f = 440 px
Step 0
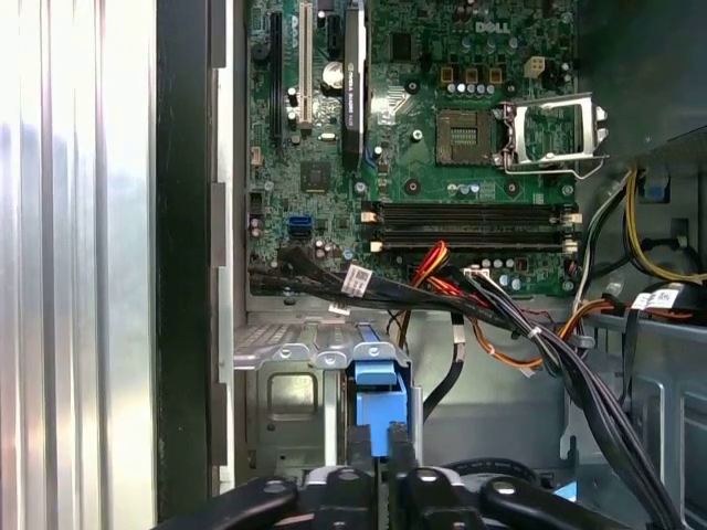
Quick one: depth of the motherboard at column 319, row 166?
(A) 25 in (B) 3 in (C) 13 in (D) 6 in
C
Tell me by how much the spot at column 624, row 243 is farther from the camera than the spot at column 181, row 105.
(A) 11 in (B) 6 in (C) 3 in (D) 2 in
B
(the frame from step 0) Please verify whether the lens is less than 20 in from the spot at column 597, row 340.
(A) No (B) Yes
B
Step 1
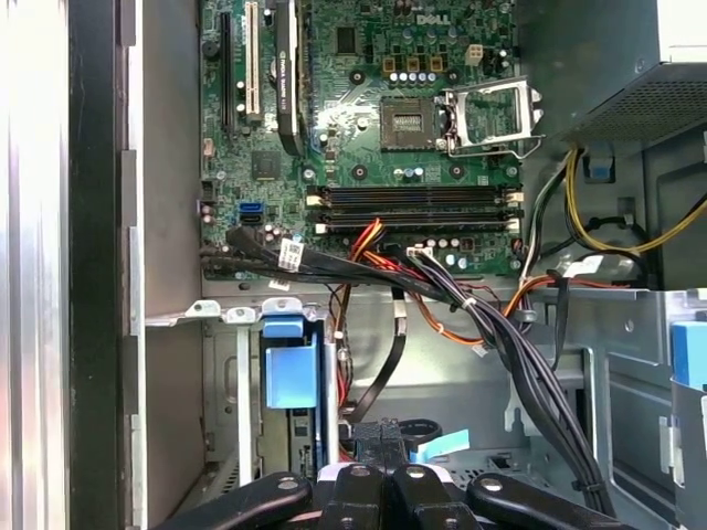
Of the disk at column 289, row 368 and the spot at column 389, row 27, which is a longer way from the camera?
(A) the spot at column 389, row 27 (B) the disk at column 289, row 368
A
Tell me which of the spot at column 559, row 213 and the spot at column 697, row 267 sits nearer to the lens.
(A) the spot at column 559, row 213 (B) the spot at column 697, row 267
B
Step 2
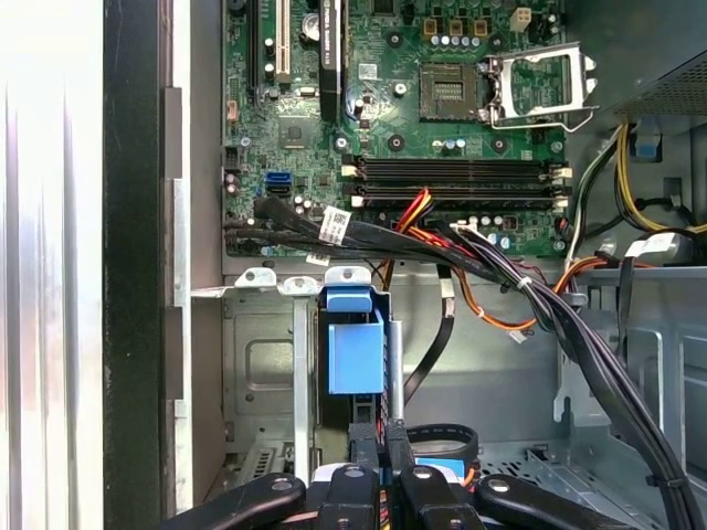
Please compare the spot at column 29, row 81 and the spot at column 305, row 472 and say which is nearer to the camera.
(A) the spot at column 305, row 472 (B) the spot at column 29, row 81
A
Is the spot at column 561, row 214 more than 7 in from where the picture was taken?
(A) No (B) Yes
B
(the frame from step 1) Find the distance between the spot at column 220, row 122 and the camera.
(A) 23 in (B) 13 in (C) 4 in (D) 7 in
B
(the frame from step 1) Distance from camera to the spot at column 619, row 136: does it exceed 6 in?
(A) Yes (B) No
A
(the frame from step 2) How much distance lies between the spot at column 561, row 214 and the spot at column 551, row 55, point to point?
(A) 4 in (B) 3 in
A
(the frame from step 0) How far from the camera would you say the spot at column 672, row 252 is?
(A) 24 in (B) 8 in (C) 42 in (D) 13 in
D
